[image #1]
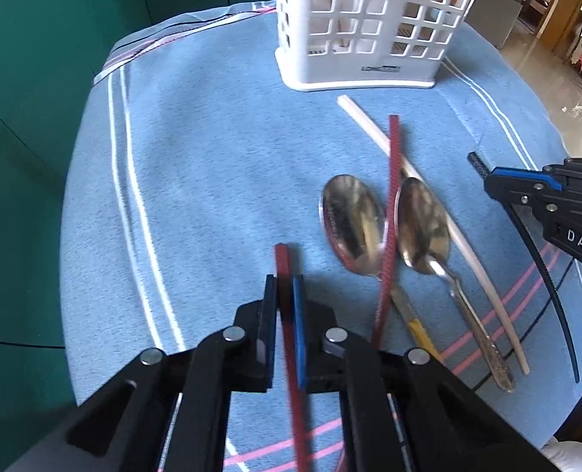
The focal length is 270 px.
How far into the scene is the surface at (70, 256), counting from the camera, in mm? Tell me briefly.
131 mm from the camera.

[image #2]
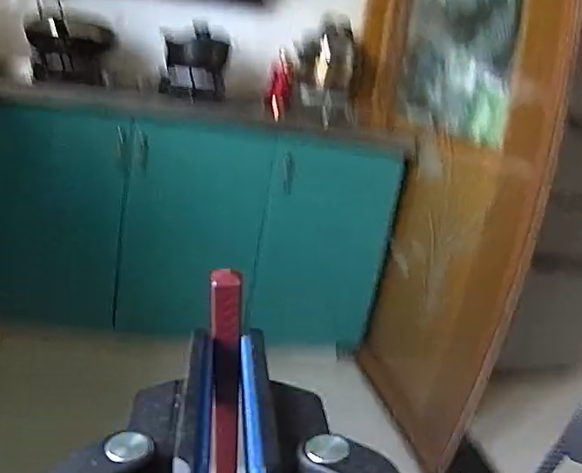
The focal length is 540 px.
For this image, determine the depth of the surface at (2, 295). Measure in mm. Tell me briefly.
The depth is 1477 mm.

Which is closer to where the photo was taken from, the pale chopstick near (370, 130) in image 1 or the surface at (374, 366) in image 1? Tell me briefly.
The surface at (374, 366) in image 1 is nearer the lens.

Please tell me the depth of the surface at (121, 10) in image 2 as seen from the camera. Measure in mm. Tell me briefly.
Looks like 1735 mm.

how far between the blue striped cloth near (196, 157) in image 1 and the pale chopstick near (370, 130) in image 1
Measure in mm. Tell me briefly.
Around 115 mm.

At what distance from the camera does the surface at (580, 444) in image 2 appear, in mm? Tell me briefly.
Roughly 170 mm from the viewpoint.

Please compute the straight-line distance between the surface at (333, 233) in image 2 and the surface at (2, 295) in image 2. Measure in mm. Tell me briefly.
Around 1058 mm.

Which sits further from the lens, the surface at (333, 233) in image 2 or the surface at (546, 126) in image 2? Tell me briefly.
The surface at (333, 233) in image 2 is further away.

